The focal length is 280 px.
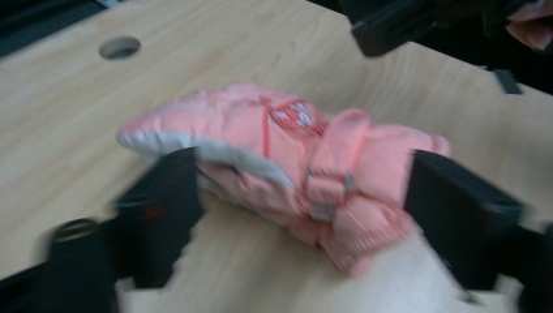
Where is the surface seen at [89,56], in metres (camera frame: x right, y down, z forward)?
(-0.227, -0.121, 0.340)

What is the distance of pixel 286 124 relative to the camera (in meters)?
0.181

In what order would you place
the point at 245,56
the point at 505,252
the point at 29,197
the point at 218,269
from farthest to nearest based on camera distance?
the point at 245,56, the point at 29,197, the point at 218,269, the point at 505,252

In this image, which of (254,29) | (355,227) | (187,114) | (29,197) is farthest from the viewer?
(254,29)

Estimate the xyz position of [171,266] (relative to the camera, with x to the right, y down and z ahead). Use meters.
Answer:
(-0.027, 0.029, 0.073)

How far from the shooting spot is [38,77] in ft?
1.038

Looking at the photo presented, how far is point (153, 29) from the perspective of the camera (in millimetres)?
378

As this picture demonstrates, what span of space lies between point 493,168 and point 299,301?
227 mm

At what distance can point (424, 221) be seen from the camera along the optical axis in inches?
3.20

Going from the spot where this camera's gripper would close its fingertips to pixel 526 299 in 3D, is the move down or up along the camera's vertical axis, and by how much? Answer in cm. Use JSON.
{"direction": "down", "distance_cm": 2.2}

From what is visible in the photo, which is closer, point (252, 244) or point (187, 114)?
point (187, 114)

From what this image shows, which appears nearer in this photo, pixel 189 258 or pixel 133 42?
pixel 189 258

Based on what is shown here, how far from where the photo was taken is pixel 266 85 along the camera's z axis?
1.061 ft

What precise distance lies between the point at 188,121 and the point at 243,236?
104 mm

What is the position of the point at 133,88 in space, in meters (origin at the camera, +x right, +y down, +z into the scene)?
(-0.159, -0.076, 0.313)

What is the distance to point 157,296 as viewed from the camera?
0.197m

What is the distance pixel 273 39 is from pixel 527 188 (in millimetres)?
322

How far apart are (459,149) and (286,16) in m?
0.289

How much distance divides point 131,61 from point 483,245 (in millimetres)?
378

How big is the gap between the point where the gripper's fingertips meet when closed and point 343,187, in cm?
4.9

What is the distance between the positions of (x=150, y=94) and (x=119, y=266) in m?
0.280

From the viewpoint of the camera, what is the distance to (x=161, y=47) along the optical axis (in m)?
0.356

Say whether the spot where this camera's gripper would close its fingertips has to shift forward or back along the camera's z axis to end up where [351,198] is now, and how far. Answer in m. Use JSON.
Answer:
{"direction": "forward", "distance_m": 0.038}

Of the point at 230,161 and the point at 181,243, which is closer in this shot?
the point at 181,243

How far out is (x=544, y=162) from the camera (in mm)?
281

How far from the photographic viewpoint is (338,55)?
14.23 inches

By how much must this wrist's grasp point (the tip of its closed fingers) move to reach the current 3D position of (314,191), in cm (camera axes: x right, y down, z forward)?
(1.2, 1.2, 4.4)
